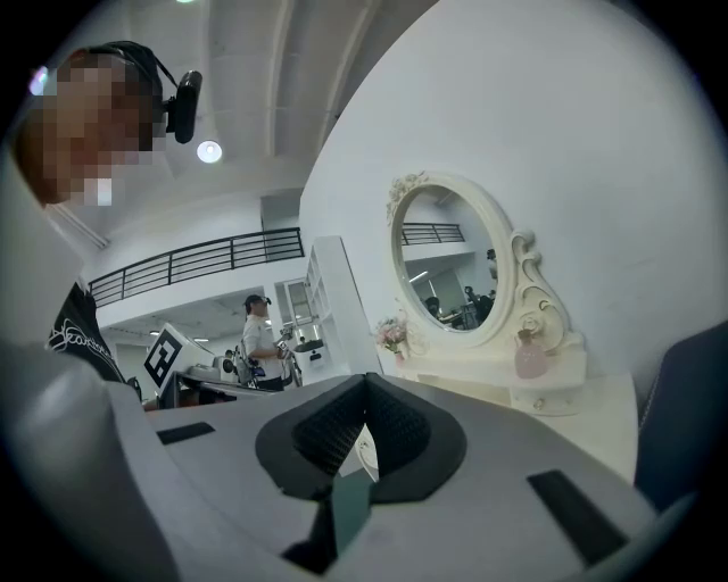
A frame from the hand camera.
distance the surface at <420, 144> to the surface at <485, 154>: 11.1 inches
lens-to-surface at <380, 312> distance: 44.3 inches
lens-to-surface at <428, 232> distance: 25.2 inches
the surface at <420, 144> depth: 20.8 inches
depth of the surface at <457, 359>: 22.8 inches
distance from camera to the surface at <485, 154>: 13.7 inches
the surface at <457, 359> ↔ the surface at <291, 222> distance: 180.5 inches
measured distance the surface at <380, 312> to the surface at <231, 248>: 143.5 inches
